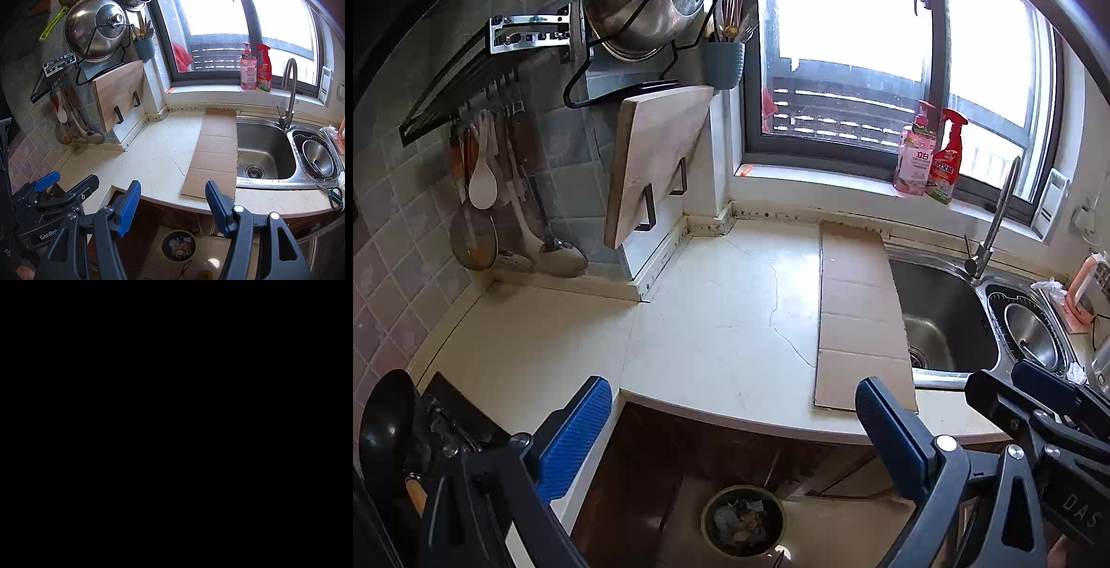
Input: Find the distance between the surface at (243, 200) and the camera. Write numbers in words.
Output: Thirty-two centimetres.
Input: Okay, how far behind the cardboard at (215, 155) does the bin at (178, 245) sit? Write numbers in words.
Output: Thirty-two centimetres.
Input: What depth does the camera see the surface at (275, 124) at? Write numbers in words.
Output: Fifty-two centimetres.
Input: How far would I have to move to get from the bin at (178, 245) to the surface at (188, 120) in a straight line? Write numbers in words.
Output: Eighty-six centimetres.
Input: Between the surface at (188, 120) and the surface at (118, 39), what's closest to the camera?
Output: The surface at (118, 39).
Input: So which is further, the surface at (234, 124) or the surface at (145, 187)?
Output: The surface at (234, 124).
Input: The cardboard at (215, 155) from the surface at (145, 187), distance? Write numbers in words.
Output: Twenty-seven centimetres.
